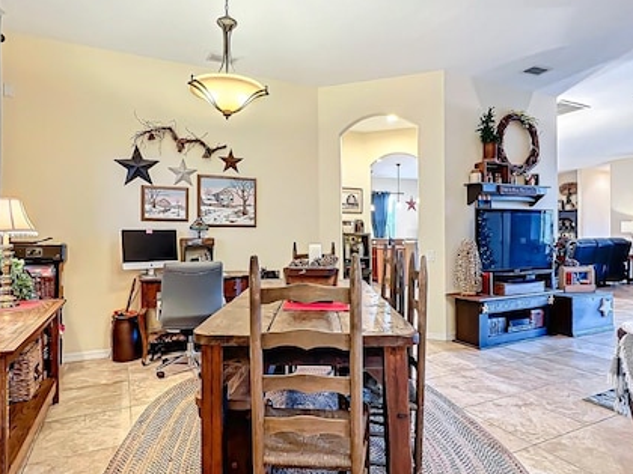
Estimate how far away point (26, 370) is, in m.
2.625
